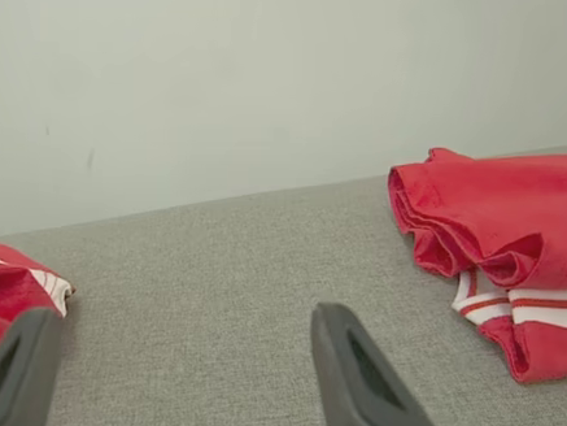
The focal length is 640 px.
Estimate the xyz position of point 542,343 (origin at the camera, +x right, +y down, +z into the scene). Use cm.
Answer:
(9.9, 5.0, 25.3)

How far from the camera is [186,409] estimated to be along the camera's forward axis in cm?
25.0

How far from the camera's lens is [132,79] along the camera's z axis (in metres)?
0.584

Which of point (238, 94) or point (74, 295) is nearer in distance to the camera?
point (74, 295)

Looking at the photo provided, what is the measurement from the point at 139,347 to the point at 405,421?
224 millimetres

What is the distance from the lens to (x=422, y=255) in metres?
0.332

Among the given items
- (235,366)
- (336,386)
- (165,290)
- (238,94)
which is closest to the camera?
(336,386)

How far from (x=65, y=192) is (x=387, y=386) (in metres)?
0.572

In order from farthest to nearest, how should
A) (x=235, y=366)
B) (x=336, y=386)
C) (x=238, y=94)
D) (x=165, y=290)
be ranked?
(x=238, y=94) > (x=165, y=290) > (x=235, y=366) > (x=336, y=386)

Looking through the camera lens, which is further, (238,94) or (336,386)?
(238,94)

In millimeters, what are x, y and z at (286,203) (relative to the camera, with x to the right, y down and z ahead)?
(0, -6, 445)

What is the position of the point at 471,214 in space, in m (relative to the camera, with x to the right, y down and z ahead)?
(0.092, 0.002, 0.332)

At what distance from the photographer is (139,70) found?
58.1cm

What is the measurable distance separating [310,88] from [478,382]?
1.291 ft

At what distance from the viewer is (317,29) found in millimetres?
585

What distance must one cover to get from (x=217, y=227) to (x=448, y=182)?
14.2cm

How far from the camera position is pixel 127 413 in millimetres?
249

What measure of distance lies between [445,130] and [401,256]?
30.8cm

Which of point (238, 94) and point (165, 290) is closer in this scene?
point (165, 290)

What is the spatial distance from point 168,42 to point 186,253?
26.7 cm

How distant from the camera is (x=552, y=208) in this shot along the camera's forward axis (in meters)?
0.323

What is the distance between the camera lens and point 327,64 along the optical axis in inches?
23.48

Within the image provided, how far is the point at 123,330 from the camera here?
0.998ft
